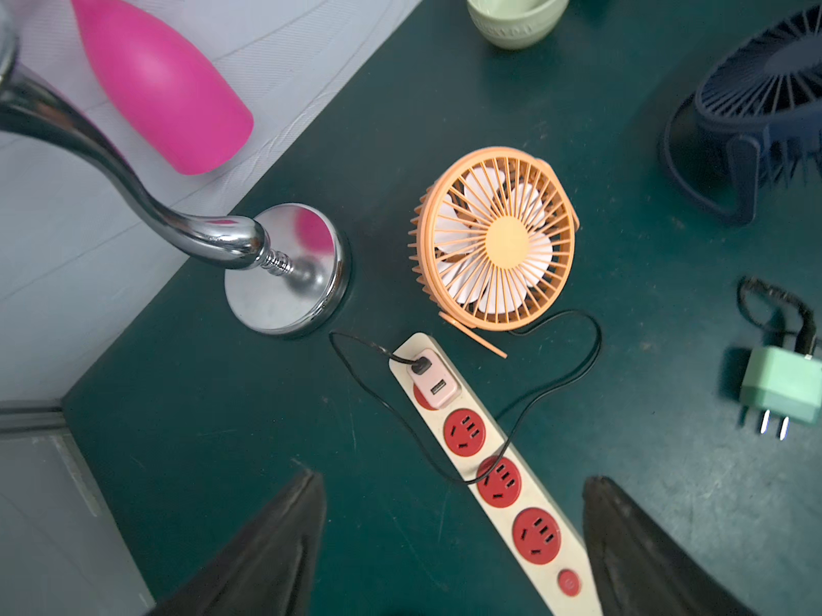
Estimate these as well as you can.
Looking at the frame, which way is the small pink USB adapter @ [431, 380] from the navy-blue round plastic fan @ [820, 85], up or down?
Down.

Toward which side of the frame must the navy-blue round plastic fan @ [820, 85] be moved to get to the small pink USB adapter @ [431, 380]? Say left or right.
Left.

Will moving the gripper forward by 7 centimeters overshoot the small pink USB adapter @ [431, 380] at the fingertips? Return a boolean.
False

